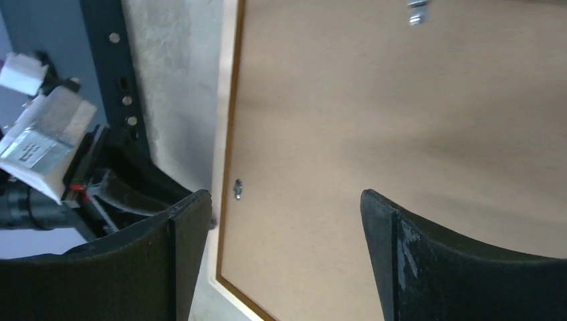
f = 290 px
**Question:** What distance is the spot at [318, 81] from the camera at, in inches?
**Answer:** 8.1

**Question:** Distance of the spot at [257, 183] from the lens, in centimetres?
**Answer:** 26.9

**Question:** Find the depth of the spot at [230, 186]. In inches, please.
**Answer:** 11.6

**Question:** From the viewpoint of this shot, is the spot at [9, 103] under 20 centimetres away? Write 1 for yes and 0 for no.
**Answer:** 0

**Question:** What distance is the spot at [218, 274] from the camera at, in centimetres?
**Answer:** 34.6

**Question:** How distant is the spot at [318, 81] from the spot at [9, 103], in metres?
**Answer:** 0.568

